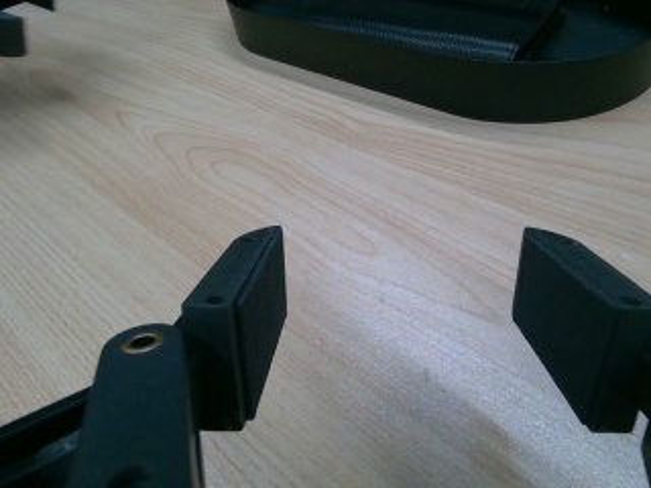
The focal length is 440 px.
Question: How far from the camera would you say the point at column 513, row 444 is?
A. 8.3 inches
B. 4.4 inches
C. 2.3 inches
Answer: B. 4.4 inches

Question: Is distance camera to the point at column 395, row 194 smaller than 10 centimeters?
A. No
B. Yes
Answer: A. No

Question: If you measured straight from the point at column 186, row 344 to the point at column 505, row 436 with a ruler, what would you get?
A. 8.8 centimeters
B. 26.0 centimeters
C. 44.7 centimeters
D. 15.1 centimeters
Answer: A. 8.8 centimeters

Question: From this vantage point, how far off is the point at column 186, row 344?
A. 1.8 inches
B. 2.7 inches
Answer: B. 2.7 inches

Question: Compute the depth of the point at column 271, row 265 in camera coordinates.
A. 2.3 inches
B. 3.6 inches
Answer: B. 3.6 inches

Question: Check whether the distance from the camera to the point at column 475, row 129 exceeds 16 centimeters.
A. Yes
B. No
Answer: A. Yes

